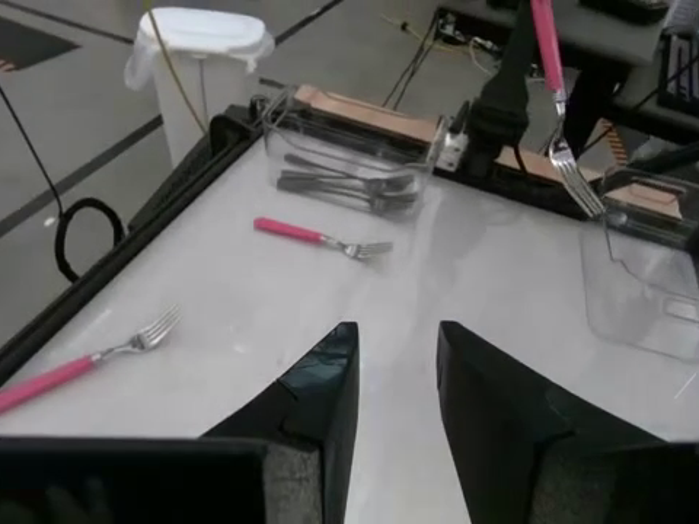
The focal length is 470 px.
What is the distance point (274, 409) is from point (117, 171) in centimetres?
230.0

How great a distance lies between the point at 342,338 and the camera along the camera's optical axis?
0.095m

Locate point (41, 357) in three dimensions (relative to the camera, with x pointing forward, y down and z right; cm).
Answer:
(47.1, 9.6, -31.0)

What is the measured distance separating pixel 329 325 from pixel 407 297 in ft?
0.356

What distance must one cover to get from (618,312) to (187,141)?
1.804 m

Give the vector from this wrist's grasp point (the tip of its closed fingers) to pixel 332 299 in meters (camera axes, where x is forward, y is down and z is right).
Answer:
(0.465, 0.025, -0.031)

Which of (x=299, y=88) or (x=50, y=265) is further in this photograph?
(x=50, y=265)

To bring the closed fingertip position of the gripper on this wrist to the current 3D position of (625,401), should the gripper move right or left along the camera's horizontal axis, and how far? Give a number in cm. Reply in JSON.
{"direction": "right", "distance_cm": 29.7}

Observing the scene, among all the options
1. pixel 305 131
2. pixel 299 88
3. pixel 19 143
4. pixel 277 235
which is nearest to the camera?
pixel 277 235

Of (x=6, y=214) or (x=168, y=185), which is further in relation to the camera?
(x=6, y=214)

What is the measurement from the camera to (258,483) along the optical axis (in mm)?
35

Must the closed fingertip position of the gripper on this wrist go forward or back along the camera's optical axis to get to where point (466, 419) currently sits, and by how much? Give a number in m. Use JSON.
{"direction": "back", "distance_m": 0.026}

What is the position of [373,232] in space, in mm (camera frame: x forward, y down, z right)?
(673, -42, 34)

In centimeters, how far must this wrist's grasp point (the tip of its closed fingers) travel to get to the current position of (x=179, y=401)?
40.7

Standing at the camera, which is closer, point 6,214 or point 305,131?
point 305,131

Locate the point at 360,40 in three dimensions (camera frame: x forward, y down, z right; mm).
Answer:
(3505, -1648, 82)

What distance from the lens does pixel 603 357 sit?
562 millimetres

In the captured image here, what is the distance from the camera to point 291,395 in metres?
0.070

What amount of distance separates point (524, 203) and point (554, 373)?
12.90 inches

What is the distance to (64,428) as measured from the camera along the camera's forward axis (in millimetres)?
425

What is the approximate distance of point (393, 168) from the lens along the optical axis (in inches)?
31.26

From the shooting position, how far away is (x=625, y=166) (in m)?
0.691

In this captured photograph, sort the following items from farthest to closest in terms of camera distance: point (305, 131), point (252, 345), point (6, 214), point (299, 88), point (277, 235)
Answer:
point (6, 214) → point (299, 88) → point (305, 131) → point (277, 235) → point (252, 345)

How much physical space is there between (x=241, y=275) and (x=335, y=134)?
355 mm

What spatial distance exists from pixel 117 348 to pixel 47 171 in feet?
6.368

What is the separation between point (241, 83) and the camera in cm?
176.4

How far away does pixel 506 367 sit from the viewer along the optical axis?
0.080 metres
